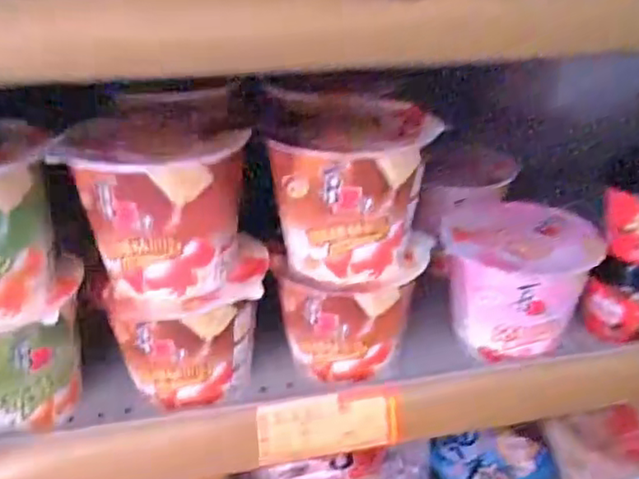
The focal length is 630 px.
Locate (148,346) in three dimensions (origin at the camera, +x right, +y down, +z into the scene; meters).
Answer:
(-0.097, 0.061, 0.362)

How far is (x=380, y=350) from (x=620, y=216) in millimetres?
187

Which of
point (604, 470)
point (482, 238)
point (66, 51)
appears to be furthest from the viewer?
point (604, 470)

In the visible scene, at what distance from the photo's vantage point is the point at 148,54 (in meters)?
0.55

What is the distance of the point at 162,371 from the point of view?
37.3 centimetres

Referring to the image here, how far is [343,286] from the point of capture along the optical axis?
0.37 meters

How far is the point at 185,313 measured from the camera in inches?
13.82

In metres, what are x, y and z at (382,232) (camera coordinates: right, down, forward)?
(0.036, -0.004, 0.359)

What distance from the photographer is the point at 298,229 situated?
36.4 centimetres

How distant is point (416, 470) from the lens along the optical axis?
0.56 metres

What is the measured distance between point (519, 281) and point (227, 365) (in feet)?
0.61

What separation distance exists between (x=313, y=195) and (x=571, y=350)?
243 mm

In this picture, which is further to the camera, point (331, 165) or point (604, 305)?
point (604, 305)

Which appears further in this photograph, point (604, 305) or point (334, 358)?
point (604, 305)

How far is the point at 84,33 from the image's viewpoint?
20.34 inches

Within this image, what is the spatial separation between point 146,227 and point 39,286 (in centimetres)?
7.8

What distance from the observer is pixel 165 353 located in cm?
36.2

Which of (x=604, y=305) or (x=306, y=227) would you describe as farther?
(x=604, y=305)

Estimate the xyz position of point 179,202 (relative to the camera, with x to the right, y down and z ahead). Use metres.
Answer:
(-0.072, -0.019, 0.326)

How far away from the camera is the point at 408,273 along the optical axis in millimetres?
381

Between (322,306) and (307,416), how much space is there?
0.241 ft

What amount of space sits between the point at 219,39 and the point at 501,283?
13.54 inches

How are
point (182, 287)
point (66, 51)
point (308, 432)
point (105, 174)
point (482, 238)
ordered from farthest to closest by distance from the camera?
point (66, 51) > point (482, 238) > point (308, 432) > point (182, 287) > point (105, 174)
